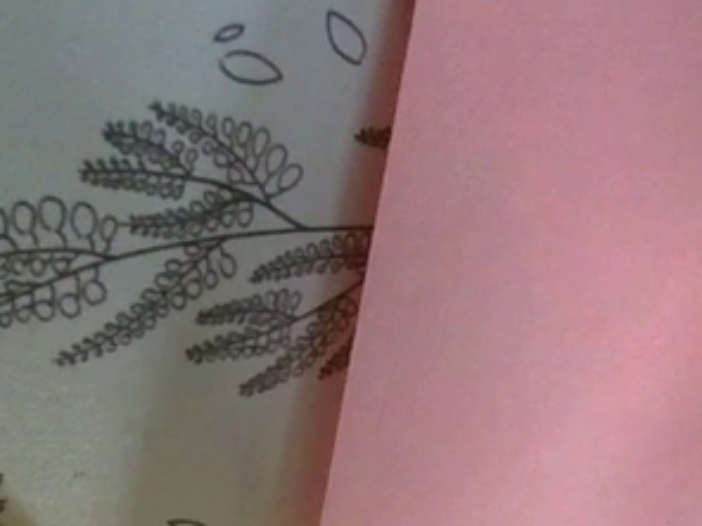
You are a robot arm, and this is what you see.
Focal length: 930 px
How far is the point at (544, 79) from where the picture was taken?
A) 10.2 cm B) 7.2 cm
A) 10.2 cm
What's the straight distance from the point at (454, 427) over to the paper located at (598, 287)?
2.7 cm
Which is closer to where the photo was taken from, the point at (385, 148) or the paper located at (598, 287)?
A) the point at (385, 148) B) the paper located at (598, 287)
A) the point at (385, 148)
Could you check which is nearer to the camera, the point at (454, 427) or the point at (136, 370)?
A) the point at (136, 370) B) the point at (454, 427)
A) the point at (136, 370)
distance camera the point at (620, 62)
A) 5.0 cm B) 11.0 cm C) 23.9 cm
B) 11.0 cm
